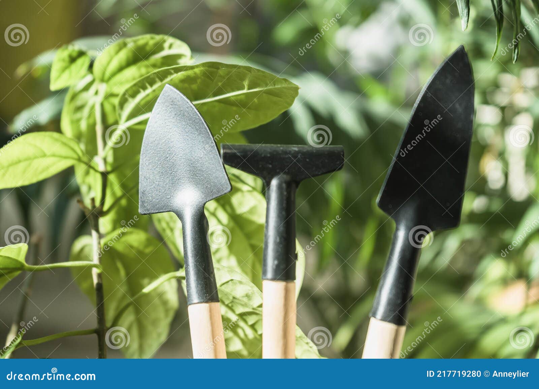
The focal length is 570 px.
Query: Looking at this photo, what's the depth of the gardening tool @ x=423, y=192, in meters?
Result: 0.203 meters
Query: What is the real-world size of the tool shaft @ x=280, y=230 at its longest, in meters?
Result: 0.037 meters
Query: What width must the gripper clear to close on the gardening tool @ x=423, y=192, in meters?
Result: 0.028 meters
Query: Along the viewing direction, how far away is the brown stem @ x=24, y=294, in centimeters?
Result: 25.3 centimeters
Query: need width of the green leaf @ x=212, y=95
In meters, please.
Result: 0.029 meters
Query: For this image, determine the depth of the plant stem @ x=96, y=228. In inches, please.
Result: 9.5 inches
